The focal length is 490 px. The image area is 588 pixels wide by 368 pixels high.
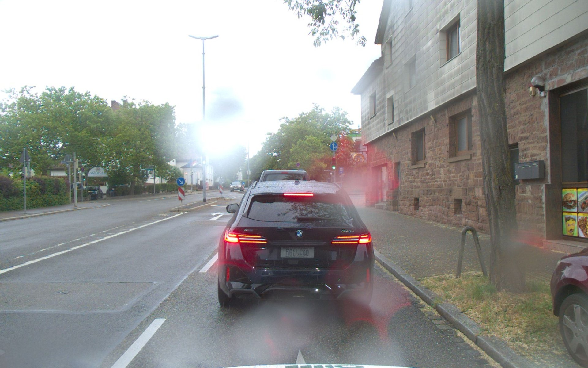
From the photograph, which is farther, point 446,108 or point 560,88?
point 446,108

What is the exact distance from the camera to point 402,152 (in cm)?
2043

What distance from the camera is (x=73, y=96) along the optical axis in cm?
5556

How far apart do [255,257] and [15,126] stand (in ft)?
186

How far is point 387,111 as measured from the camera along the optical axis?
21.7 meters

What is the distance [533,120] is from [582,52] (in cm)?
196

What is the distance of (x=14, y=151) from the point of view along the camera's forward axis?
49044 millimetres

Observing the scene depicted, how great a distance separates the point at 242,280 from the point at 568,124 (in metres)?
7.69

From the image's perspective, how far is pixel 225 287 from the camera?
521 centimetres

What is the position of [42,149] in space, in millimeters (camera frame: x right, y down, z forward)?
(-26280, -3072, 50736)

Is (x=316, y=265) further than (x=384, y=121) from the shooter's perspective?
No

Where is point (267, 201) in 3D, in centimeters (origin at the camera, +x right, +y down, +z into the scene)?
(-34, 21, 530)

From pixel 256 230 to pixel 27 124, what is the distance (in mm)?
52638

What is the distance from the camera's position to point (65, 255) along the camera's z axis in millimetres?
9973

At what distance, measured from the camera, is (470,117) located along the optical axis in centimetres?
1423

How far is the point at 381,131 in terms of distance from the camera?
23096 millimetres

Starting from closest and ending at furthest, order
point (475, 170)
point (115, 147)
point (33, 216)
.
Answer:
point (475, 170) → point (33, 216) → point (115, 147)

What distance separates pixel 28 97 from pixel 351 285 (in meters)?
56.8

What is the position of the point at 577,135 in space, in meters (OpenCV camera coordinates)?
(5.36, -0.83, 9.51)

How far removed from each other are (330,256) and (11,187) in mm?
26955

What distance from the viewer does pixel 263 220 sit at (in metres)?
5.25

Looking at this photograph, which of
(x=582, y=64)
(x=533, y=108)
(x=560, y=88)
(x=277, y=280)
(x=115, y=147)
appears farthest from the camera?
(x=115, y=147)

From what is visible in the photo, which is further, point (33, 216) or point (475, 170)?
point (33, 216)
